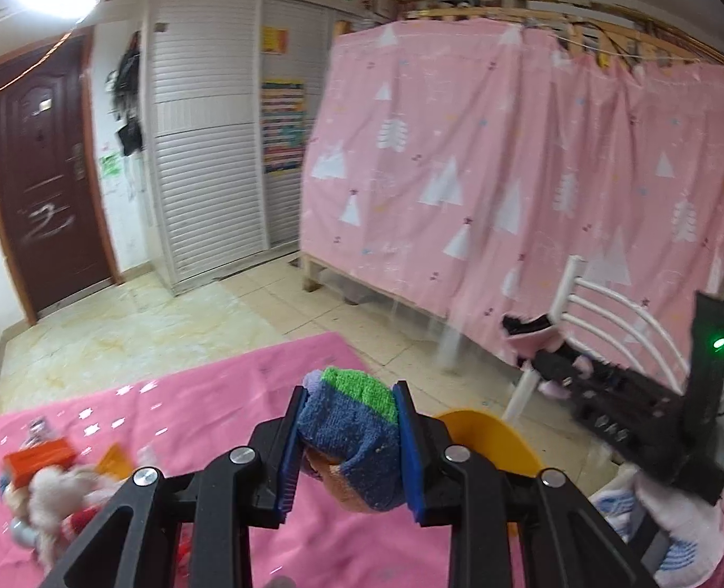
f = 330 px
[request] the depth at the spot at pixel column 156, row 130?
[reply] The camera is 1.3 m from the spot at pixel column 156, row 130.
[request] closest to cam between the spot at pixel column 511, row 91 and the spot at pixel column 154, row 296?
[reply] the spot at pixel column 511, row 91
[request] How far would I have to move to get from the spot at pixel column 154, row 296 to the spot at pixel column 511, row 91 in a straight line?
[reply] It's about 2.2 m.
[request] Please tell me the depth of the spot at pixel column 442, row 87 as seen from the camera.
[reply] Maybe 1.1 m.
[request] Does the spot at pixel column 281, row 162 appear closer to the camera than the spot at pixel column 461, row 250 in this picture? Answer yes or no.
[reply] No
[request] I'd like the distance from the camera to the spot at pixel column 497, row 410.
[reply] 1.2 m.
[request] How far is the spot at pixel column 461, row 250 from the spot at pixel column 281, row 162?
[reply] The distance is about 1.5 m.
